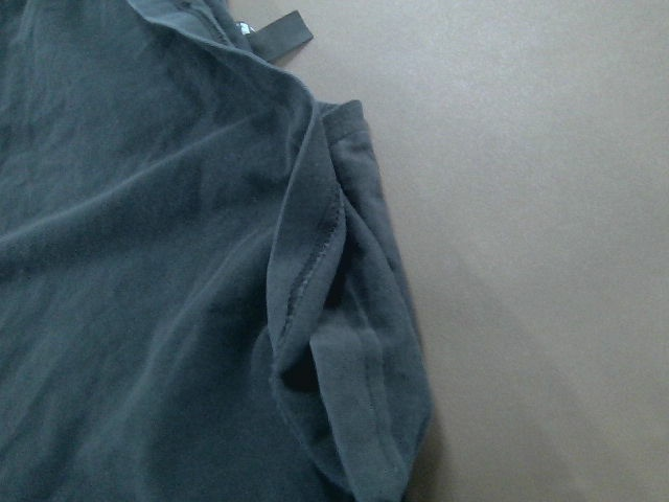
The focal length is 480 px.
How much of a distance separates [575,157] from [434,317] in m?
0.08

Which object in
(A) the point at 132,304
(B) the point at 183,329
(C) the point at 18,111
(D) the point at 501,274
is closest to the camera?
(D) the point at 501,274

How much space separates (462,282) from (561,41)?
0.10 metres

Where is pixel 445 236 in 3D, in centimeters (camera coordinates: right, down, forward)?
(4.2, -0.5, 18.4)

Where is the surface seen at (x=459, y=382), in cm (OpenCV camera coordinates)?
(4.3, 4.6, 16.8)

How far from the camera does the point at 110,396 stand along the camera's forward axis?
214 millimetres

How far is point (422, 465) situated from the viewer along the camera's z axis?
16.5 centimetres

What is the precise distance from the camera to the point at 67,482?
0.692 ft

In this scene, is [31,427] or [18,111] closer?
[31,427]

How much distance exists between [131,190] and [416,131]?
137mm

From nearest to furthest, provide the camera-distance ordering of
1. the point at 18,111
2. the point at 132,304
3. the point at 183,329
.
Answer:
the point at 183,329 < the point at 132,304 < the point at 18,111

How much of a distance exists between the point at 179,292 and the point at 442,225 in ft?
0.39

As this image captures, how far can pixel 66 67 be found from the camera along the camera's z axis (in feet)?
0.94

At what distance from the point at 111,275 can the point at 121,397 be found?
59 millimetres

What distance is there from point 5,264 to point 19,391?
72 millimetres

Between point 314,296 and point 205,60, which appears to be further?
point 205,60

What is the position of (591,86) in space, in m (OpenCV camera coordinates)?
(0.095, -0.060, 0.179)

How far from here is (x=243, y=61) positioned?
21.3cm

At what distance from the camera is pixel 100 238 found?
240 mm

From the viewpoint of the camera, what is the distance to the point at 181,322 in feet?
0.66

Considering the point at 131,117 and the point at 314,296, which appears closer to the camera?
the point at 314,296

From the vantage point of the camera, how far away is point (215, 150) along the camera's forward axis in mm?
218

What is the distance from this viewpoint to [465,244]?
18.0 cm
